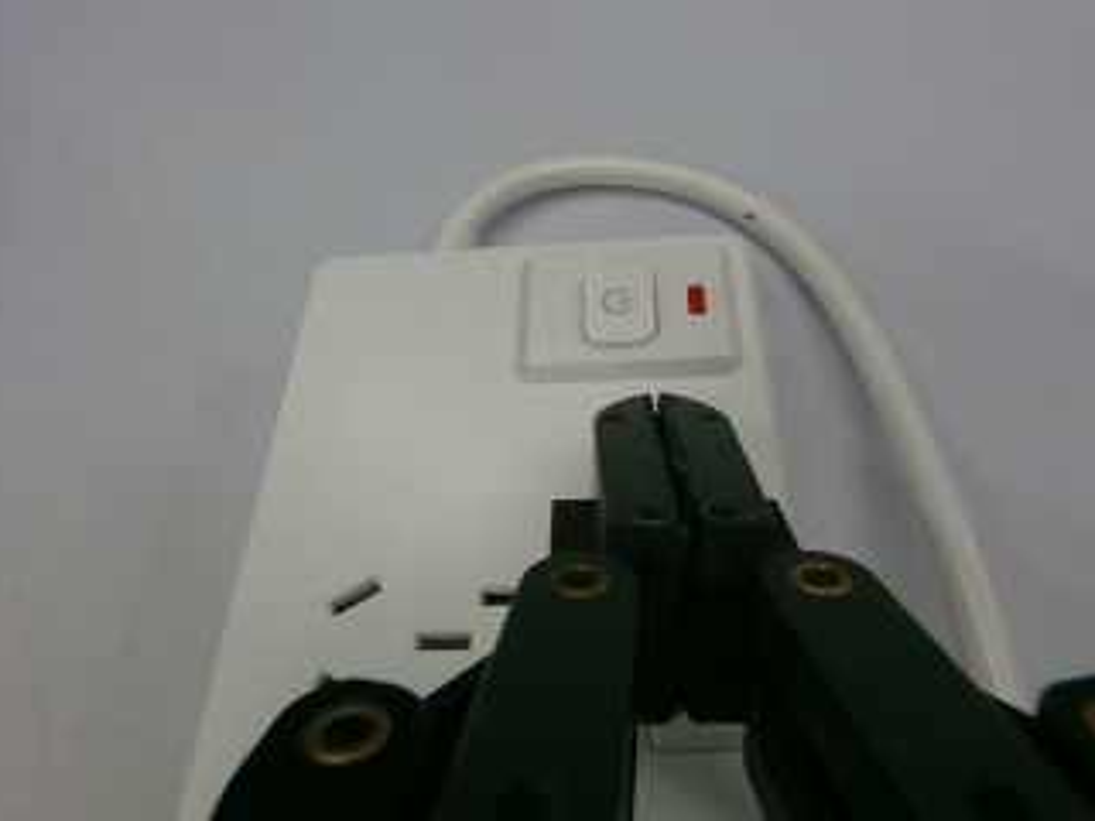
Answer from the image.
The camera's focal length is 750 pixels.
<question>In camera terms, the target is the small red indicator near (696, 289): what left/right, up/down and forward/back move should the switch near (621, 285) make to get there?</question>
<answer>Right 1.3cm, down 0.1cm, back 0.2cm</answer>
<question>Is the switch narrow enough for the robot's fingers, which open to 3cm? (Y/N)</question>
<answer>Y</answer>
